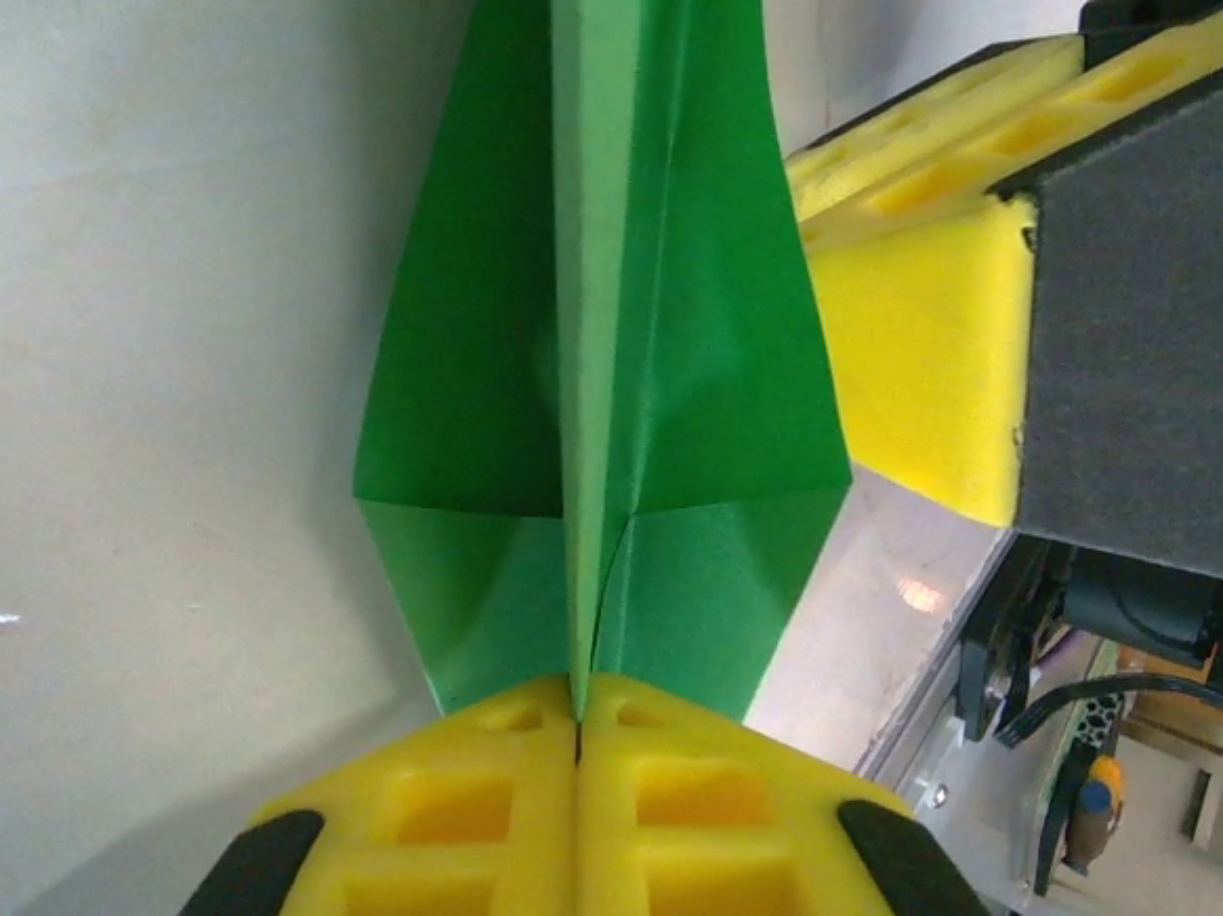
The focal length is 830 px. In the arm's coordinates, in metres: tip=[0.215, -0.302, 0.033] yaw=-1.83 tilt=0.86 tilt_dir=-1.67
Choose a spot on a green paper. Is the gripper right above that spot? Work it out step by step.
Green paper: at (671, 536)
Where the gripper would land: (524, 686)
Gap right in the picture ≈ 0.017 m
Gap up in the picture ≈ 0.017 m
Picture right, in the arm's axes = (cos(yaw), sin(yaw)) = (cos(-1.83), sin(-1.83)) = (-0.256, -0.967)
Picture up, in the arm's axes = (-sin(yaw), cos(yaw)) = (0.967, -0.256)
Move = gap right × picture right + gap up × picture up = 0.017 × (-0.256, -0.967) + 0.017 × (0.967, -0.256) = (0.012, -0.021) m
New position = tip + move = (0.215, -0.302) + (0.012, -0.021) = (0.227, -0.323) m
Length of the move = √(0.012² + (-0.021)²) = 0.024 m
Lined up (within 0.02 m)? 0.024 ≥ 0.02, so no
